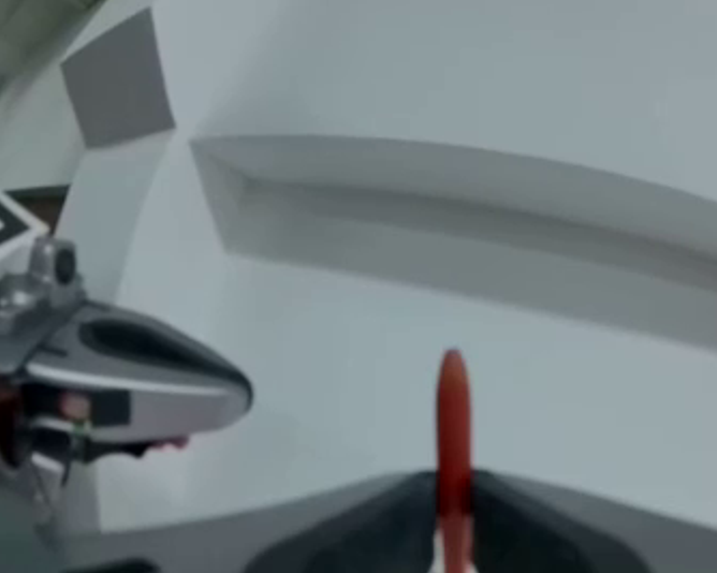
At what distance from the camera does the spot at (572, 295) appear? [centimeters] 41.4 centimeters
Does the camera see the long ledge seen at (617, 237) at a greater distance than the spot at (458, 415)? yep
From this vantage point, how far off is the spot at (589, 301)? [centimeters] 40.2 centimeters
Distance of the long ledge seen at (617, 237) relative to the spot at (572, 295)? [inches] 4.9 inches
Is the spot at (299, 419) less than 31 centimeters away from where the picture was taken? nope
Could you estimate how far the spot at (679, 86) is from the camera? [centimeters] 26.0 centimeters
